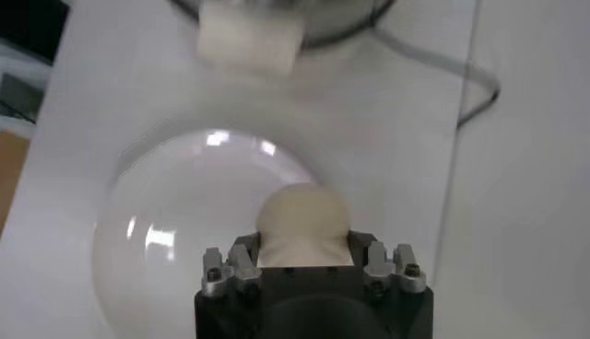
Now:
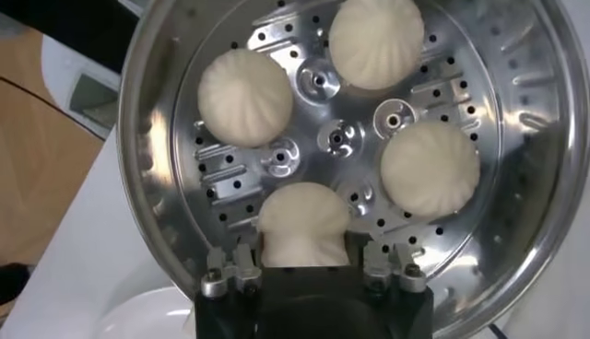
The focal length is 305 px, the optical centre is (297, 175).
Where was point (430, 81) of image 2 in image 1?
out of view
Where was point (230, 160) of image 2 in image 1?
out of view
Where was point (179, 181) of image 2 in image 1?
out of view
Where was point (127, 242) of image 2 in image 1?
[112, 127]
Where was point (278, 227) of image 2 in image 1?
moved
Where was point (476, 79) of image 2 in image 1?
out of view
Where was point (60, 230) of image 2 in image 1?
[37, 134]
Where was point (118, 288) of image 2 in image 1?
[115, 173]
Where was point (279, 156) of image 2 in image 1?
out of view
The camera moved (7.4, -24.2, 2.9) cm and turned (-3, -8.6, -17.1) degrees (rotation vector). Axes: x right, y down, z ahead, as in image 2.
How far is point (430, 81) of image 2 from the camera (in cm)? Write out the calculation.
In image 1: out of view, so can't triangulate
Estimated depth ≈ 26.5 cm
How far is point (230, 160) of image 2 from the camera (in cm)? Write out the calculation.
In image 1: out of view, so can't triangulate
Estimated depth ≈ 26.4 cm
